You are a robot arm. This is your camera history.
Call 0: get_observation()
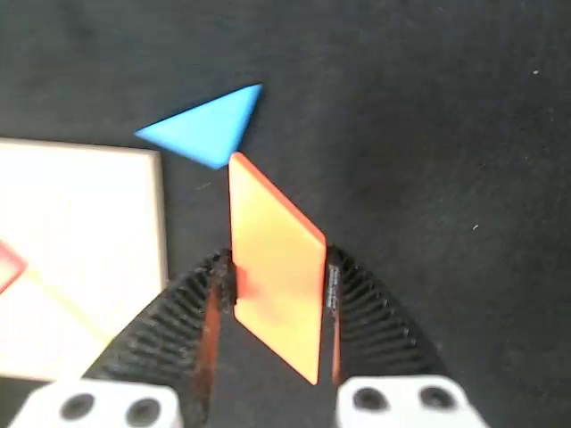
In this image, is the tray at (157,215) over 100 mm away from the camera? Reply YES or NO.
YES.
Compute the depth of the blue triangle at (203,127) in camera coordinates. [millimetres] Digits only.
154
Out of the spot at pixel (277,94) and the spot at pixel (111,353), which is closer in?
spot at pixel (111,353)
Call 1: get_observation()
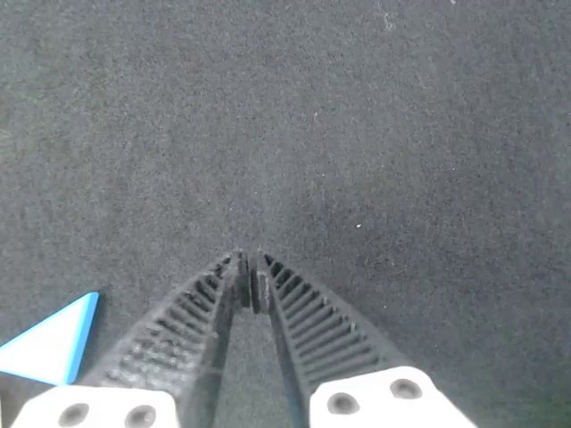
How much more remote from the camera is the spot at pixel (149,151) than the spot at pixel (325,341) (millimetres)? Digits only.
71
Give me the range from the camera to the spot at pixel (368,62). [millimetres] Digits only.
160
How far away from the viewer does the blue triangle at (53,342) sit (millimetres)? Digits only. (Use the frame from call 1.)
148
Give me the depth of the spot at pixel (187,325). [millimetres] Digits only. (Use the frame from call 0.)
95
